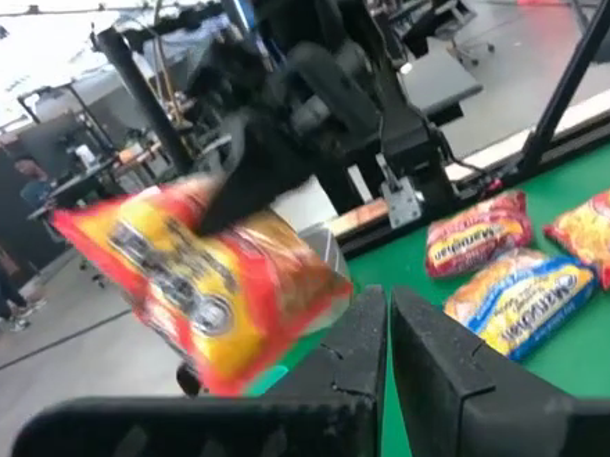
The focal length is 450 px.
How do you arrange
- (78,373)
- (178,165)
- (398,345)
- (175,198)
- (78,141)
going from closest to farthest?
(398,345)
(175,198)
(178,165)
(78,373)
(78,141)

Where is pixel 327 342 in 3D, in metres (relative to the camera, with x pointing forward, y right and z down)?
(0.074, 0.004, 0.019)

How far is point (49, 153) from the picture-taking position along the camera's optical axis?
4220mm

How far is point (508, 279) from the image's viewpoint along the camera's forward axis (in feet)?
1.447

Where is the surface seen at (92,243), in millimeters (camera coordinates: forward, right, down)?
(243, -110, 8)

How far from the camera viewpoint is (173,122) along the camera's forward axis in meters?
1.181

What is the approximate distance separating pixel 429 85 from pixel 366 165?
0.938 feet

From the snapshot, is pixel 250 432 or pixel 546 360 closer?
pixel 250 432

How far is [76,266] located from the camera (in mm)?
5585

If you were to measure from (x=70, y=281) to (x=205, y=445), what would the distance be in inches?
227.85

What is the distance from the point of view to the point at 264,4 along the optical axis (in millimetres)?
312

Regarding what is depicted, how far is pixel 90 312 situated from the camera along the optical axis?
13.107 ft

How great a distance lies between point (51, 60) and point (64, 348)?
2752 mm

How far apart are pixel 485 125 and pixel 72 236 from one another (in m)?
3.086

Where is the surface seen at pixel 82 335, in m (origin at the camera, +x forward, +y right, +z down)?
(3.665, -1.725, 0.838)

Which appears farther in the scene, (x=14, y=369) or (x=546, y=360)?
(x=14, y=369)

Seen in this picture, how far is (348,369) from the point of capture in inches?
2.58

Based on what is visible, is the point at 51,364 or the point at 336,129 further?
the point at 51,364

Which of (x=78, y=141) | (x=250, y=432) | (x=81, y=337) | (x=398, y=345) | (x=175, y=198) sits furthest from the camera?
(x=78, y=141)

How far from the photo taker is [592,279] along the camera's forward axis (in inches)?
15.67

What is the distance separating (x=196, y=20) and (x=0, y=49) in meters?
4.295

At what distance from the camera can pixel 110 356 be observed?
10.169 feet

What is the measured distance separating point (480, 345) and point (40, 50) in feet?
17.602
